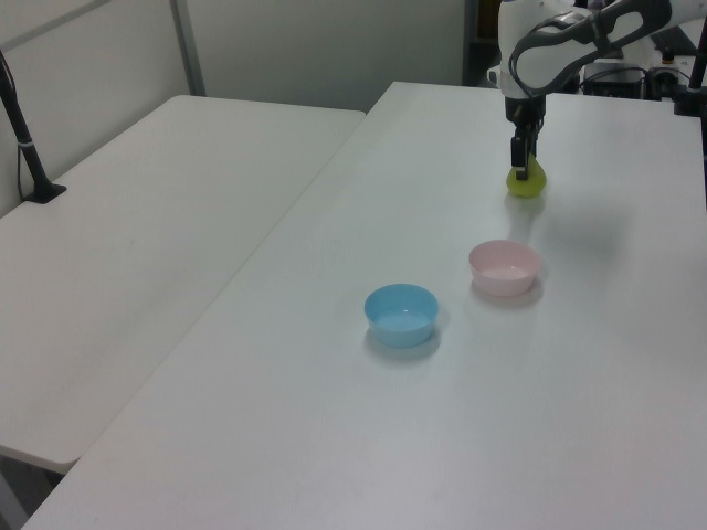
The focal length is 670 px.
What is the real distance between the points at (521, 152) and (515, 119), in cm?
6.4
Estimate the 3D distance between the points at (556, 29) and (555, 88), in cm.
9.3
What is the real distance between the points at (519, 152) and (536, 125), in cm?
8.1
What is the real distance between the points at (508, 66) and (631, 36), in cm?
26.1
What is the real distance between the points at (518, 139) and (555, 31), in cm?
23.6
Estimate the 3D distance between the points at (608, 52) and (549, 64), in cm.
8.9
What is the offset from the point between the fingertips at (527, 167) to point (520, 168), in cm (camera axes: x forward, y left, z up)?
-5.3, 2.6, -1.0
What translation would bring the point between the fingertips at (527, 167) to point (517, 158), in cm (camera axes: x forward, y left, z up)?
-6.1, 3.5, 0.8
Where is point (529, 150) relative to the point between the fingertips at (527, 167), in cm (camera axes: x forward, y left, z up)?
-7.2, 1.4, 2.1
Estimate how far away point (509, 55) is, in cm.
119.2
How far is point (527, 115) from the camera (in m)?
1.254
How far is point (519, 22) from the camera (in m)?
1.145
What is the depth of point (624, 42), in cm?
98.7
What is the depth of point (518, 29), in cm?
115.2
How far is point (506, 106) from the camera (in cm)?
127.4
